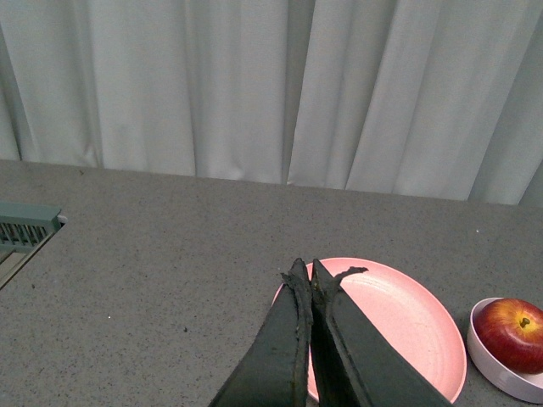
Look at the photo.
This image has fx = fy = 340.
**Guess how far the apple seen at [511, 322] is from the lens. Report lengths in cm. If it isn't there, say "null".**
37.1 cm

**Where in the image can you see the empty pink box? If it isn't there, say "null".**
null

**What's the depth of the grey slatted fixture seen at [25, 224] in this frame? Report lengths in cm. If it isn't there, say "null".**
59.3 cm

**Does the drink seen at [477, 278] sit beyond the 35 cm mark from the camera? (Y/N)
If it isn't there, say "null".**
null

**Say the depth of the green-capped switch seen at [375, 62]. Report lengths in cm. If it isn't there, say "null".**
null

